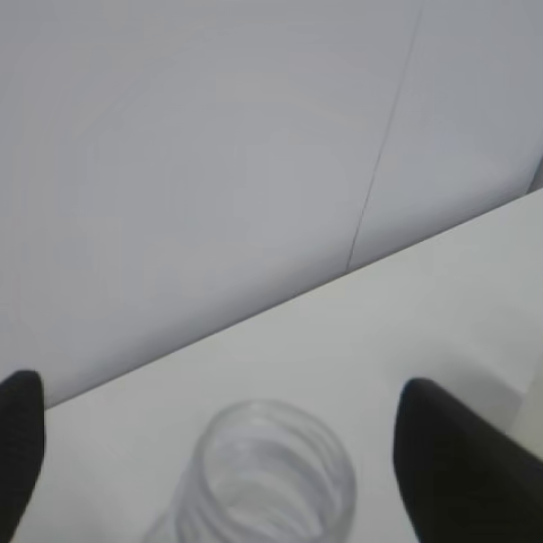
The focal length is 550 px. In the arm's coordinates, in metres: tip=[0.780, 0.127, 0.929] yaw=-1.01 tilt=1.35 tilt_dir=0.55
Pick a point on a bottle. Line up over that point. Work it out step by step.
Bottle: at (264, 476)
Going straight down, the gripper lands: below the image
Gap right in the image ≈ 0.034 m
Gap up in the image ≈ 0.101 m
Image right, in the arm's axes = (cos(yaw), sin(yaw)) = (cos(-1.01), sin(-1.01)) = (0.532, -0.847)
Image up, in the arm's axes = (-sin(yaw), cos(yaw)) = (0.847, 0.532)
Move = gap right × image right + gap up × image up = 0.034 × (0.532, -0.847) + 0.101 × (0.847, 0.532) = (0.104, 0.025) m
Goal = tip + move = (0.780, 0.127) + (0.104, 0.025) = (0.884, 0.152) m
Distance to move = √(0.104² + 0.025²) = 0.107 m
Lined up to begin with (within 0.02 m)? 0.107 ≥ 0.02, so no
